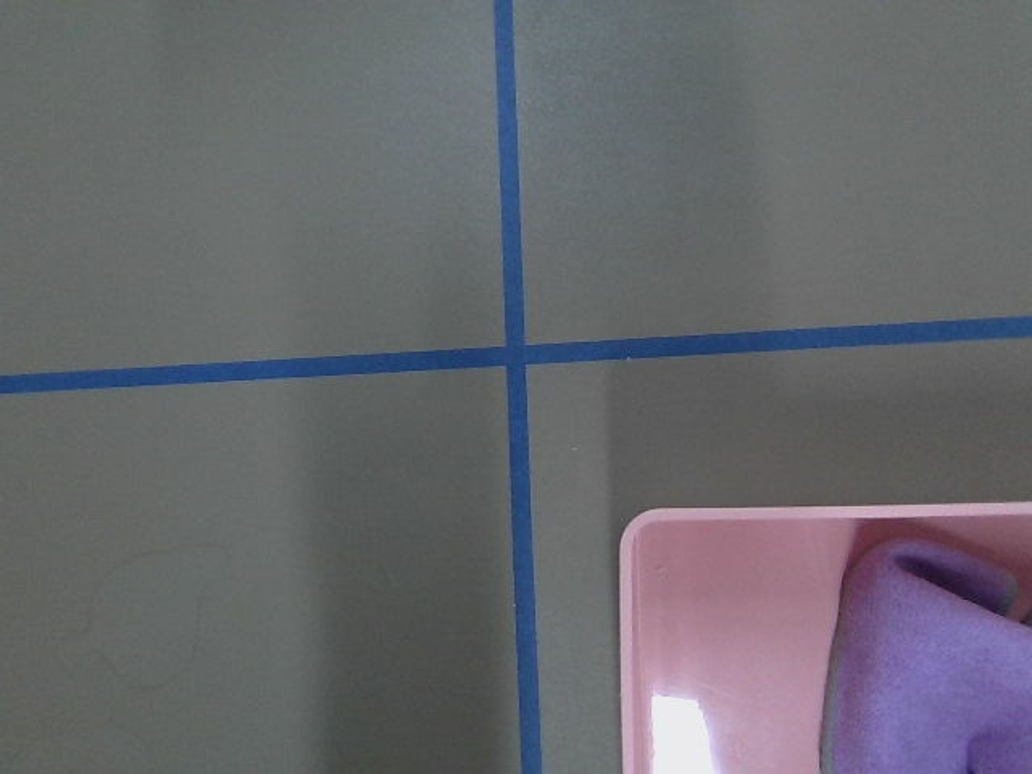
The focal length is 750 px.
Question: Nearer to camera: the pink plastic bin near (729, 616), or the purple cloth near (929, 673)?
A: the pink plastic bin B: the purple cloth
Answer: B

